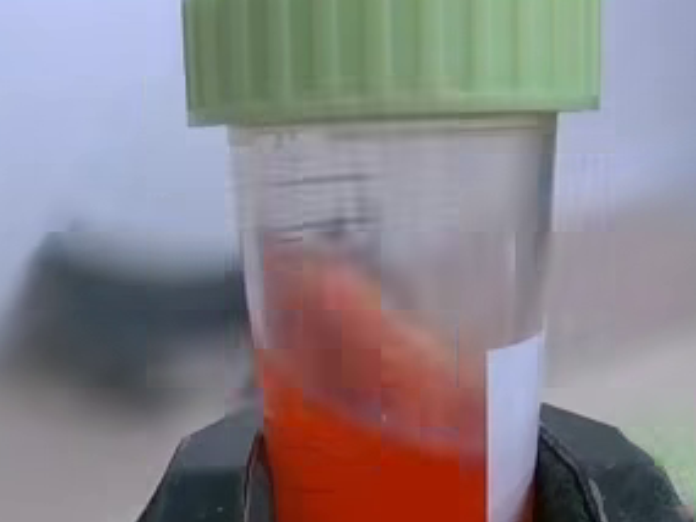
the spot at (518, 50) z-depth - 6.8 centimeters
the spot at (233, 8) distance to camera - 7.0 centimeters
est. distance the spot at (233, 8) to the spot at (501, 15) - 1.9 centimeters
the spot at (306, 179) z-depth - 7.3 centimeters
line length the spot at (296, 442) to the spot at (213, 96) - 2.8 centimeters
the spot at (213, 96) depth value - 7.3 centimeters
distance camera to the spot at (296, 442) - 7.7 centimeters
